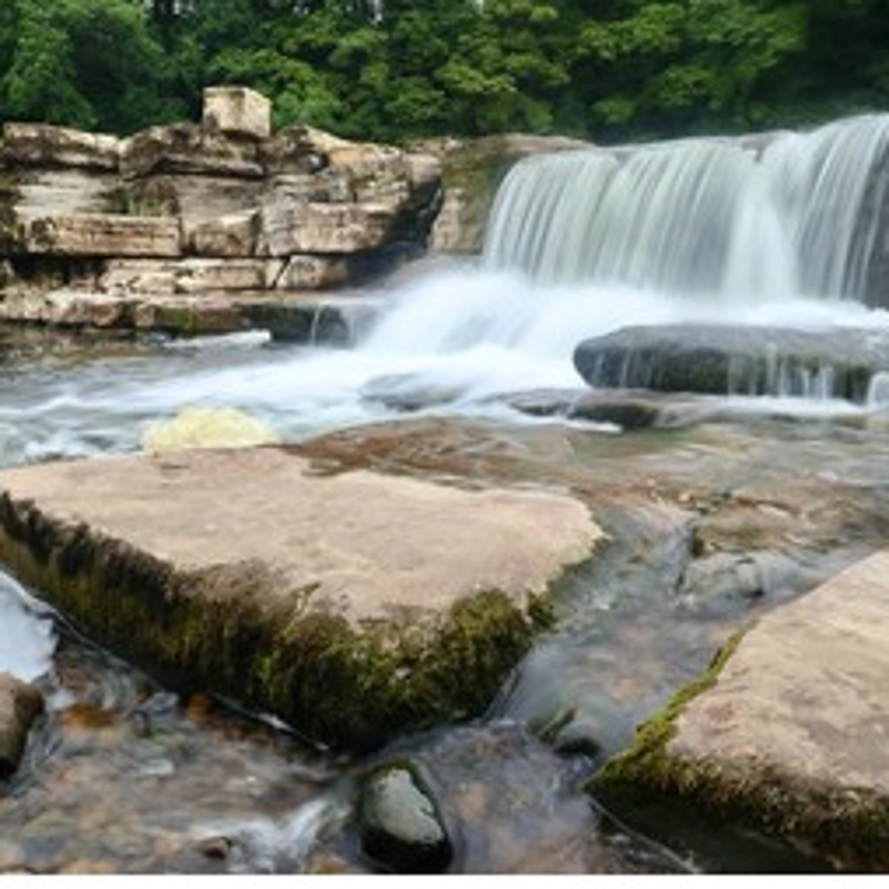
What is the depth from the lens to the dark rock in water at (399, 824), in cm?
176.7
